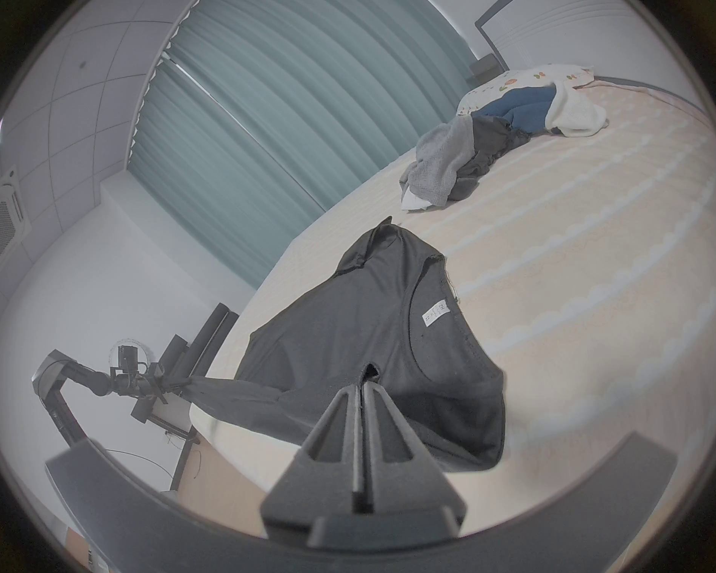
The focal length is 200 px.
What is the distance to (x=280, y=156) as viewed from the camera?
4.627 ft

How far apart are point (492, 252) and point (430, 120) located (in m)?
1.492

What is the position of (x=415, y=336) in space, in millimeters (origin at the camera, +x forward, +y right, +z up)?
(211, 65, -55)

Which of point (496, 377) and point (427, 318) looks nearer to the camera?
point (496, 377)

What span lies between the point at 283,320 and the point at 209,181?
2.038 m

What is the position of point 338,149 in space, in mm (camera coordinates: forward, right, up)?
(1329, -151, 1065)

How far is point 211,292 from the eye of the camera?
6.746ft

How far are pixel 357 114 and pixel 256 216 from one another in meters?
1.343

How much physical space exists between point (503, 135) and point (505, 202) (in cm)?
21.0

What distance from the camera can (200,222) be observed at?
188.0 cm

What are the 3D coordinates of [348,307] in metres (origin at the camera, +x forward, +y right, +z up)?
(0.333, -0.017, -0.036)

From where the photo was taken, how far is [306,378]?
0.921ft

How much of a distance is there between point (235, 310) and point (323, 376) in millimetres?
2498

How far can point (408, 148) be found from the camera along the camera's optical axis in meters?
1.251

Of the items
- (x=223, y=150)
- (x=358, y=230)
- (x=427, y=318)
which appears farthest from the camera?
(x=223, y=150)

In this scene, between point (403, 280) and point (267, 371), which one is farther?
point (267, 371)

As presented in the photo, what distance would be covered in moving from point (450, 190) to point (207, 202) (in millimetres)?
2384

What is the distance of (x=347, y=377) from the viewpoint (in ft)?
0.719

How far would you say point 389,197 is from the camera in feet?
1.985

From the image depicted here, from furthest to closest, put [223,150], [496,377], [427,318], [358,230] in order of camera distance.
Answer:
[223,150]
[358,230]
[427,318]
[496,377]

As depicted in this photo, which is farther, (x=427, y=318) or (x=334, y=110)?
(x=334, y=110)

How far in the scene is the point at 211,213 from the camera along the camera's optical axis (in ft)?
5.884

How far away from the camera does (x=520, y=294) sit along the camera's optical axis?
0.506 ft
